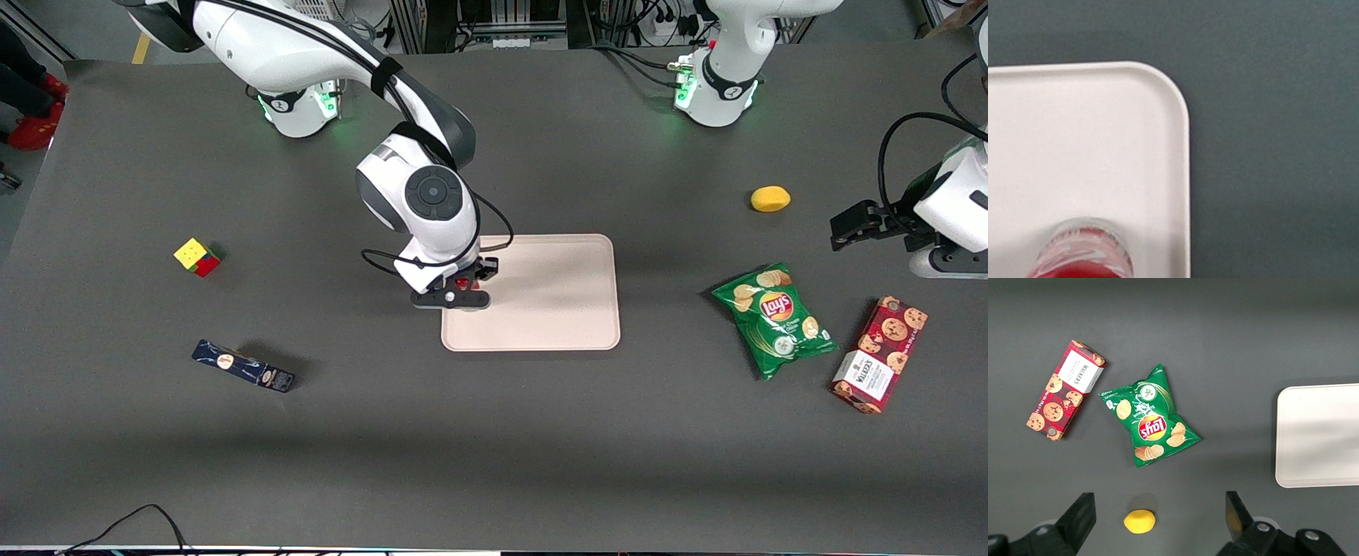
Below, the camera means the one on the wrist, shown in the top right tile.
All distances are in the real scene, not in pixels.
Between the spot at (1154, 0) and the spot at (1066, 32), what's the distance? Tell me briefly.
Best guess: 52 millimetres.
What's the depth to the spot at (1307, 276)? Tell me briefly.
Roughly 336 millimetres.
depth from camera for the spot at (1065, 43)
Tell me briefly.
The spot at (1065, 43) sits about 301 millimetres away.
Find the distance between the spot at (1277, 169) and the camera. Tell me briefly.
That's 328 millimetres.
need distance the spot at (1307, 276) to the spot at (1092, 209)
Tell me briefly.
My estimate is 140 millimetres.
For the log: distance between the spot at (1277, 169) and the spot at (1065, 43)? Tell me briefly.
Just about 145 millimetres.
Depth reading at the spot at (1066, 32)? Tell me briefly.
300 millimetres or so.
